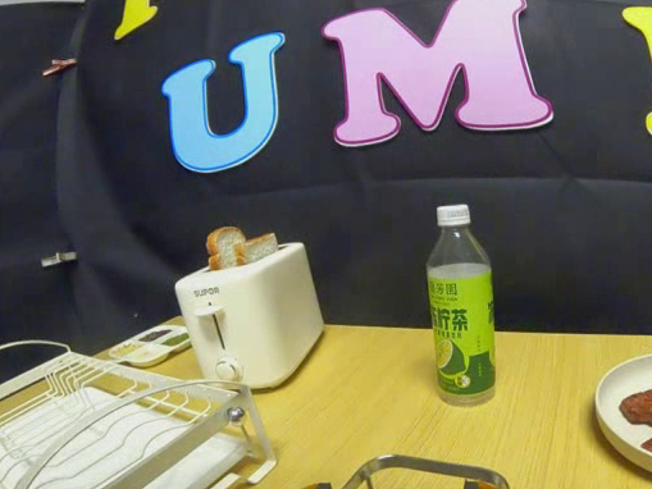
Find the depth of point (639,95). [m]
About 0.466 meters.

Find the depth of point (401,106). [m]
About 0.635 meters.

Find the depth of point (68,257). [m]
About 1.033 meters.

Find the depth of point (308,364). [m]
About 0.568 meters.

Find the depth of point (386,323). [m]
About 0.712 meters.

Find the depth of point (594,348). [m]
About 0.418 meters.

